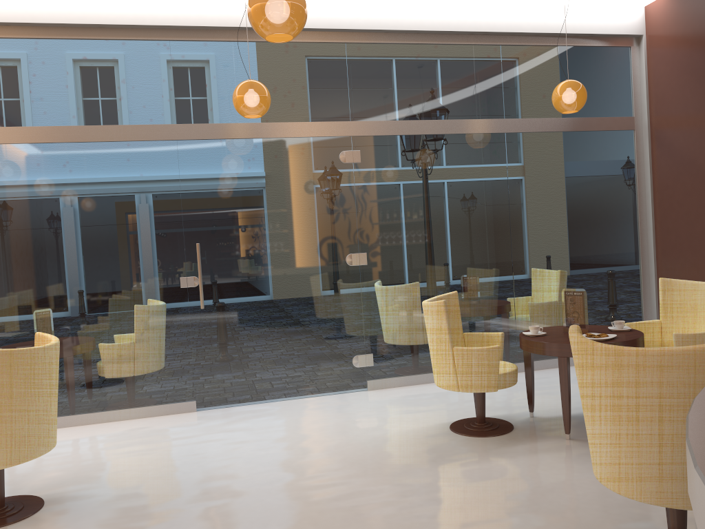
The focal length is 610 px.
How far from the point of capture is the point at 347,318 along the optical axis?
596 centimetres

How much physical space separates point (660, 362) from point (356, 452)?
96.7 inches

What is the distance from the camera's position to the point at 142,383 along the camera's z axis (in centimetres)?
553

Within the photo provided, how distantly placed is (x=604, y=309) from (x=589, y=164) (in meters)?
1.57

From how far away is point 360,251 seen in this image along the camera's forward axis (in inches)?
236

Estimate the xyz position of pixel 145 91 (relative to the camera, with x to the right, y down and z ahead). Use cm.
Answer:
(-186, -156, 549)

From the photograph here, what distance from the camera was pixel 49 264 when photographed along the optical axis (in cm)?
534

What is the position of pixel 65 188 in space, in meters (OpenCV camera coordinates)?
(-2.51, -0.67, 5.35)

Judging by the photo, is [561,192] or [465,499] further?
[561,192]

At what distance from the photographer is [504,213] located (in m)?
6.33

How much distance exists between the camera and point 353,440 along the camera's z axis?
4535 mm

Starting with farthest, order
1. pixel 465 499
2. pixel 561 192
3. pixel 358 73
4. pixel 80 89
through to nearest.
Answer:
pixel 561 192 > pixel 358 73 > pixel 80 89 > pixel 465 499

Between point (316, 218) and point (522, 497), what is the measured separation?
3305 millimetres

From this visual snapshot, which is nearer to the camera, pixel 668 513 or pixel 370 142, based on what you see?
pixel 668 513

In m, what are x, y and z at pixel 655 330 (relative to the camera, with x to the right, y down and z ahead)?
(2.47, 0.54, 4.98)

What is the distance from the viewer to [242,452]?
4415 mm

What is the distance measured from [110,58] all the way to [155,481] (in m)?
3.66

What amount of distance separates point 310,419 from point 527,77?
4.09 meters

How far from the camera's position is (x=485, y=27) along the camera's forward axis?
6.15 m

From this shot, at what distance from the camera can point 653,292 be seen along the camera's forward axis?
22.0 feet

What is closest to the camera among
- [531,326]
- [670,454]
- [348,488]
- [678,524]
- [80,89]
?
[670,454]

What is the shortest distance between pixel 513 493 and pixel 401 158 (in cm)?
354
